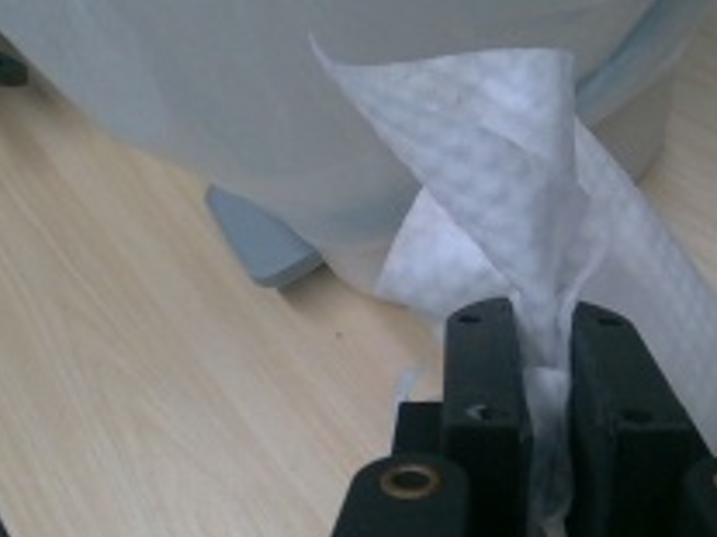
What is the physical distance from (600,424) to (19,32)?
206 mm

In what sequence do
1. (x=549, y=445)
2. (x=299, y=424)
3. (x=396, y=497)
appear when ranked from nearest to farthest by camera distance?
1. (x=396, y=497)
2. (x=549, y=445)
3. (x=299, y=424)

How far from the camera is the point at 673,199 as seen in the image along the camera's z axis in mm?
326

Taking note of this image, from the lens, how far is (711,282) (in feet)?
0.99

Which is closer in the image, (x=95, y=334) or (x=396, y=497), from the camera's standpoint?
(x=396, y=497)

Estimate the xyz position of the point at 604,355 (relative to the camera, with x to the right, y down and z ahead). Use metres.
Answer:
(0.029, 0.010, 0.085)

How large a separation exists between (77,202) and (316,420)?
0.20 metres

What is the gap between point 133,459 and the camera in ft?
1.10

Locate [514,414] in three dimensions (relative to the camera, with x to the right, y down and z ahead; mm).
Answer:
(16, 15, 73)

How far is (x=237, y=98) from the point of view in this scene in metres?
0.21

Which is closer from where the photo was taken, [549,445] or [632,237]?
[549,445]

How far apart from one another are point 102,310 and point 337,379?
13.0 cm

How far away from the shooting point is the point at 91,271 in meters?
0.40

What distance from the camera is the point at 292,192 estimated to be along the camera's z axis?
244 millimetres

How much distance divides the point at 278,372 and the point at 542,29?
0.666 ft

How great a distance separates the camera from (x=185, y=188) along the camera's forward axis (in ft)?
1.34

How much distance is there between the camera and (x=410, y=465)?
0.231ft

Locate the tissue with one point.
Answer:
(538, 216)
